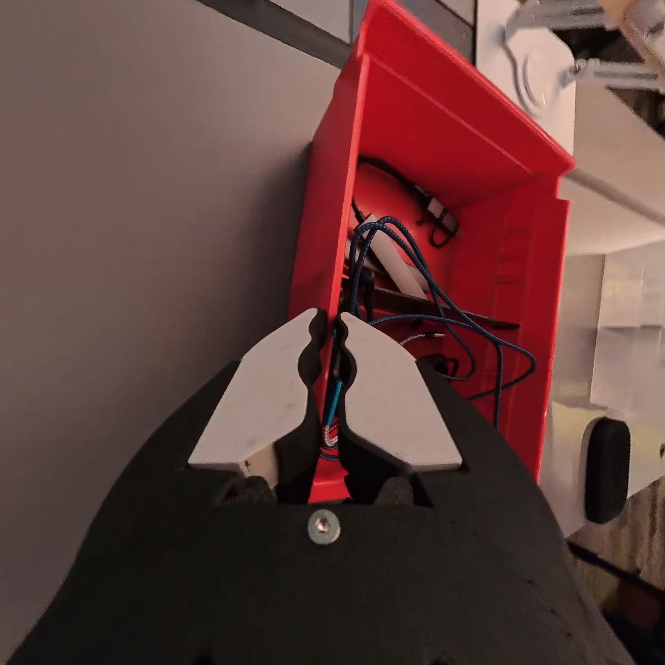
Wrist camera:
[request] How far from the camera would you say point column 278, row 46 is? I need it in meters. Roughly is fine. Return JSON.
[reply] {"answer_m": 0.22}
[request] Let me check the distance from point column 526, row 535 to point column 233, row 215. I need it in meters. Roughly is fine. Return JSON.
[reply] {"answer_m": 0.23}
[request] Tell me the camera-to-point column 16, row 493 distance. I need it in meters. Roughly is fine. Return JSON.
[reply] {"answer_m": 0.16}
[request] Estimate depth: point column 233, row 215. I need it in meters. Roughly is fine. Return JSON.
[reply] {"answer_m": 0.21}
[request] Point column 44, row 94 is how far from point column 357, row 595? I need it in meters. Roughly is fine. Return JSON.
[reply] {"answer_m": 0.27}
